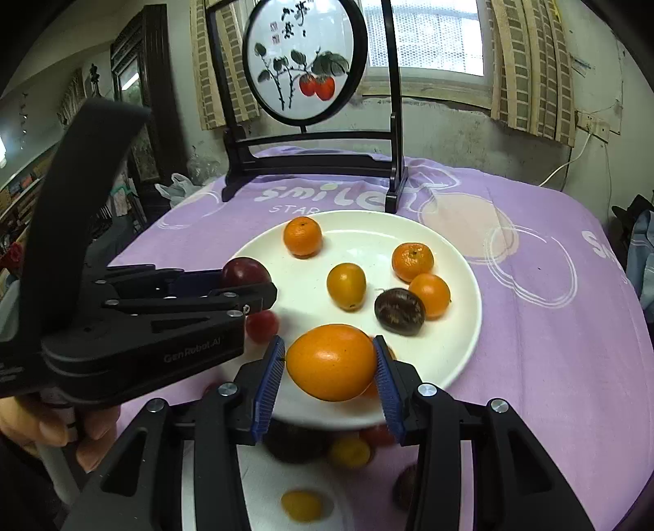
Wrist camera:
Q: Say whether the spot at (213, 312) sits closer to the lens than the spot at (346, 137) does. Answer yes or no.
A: Yes
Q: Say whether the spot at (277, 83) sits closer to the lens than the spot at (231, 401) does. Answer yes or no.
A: No
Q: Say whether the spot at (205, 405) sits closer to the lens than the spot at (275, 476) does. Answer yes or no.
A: Yes
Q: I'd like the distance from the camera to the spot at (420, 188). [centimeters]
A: 40 cm
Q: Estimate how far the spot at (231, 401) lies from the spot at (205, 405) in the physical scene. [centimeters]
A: 1 cm
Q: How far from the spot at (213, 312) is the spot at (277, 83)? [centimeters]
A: 46 cm
